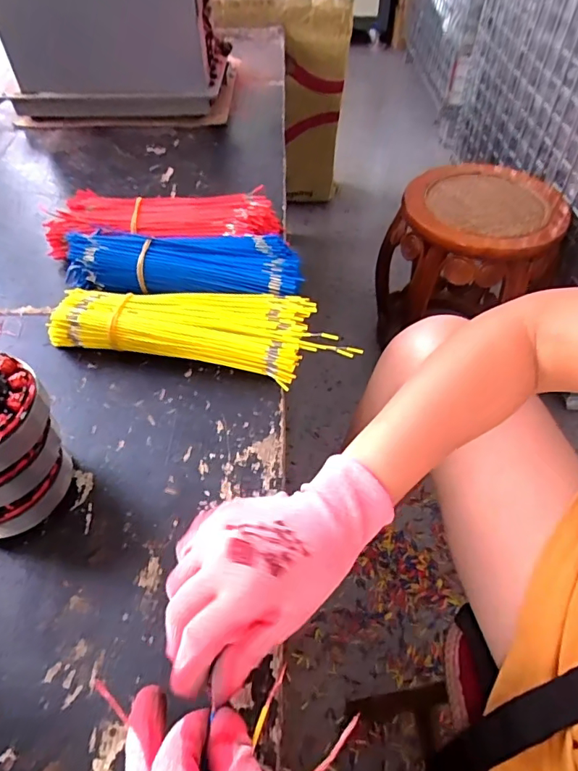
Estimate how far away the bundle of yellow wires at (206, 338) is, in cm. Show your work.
Endpoints: (47, 326), (362, 351)
Physical size ≈ 31.4 cm
Size in pixels = √((362 − 47)² + (351 − 326)²) = 316 px
Focal length ≈ 480 px
Distance = focal length × physical size ÷ size in pixels = 480 × 31.4 ÷ 316 = 47.7 cm
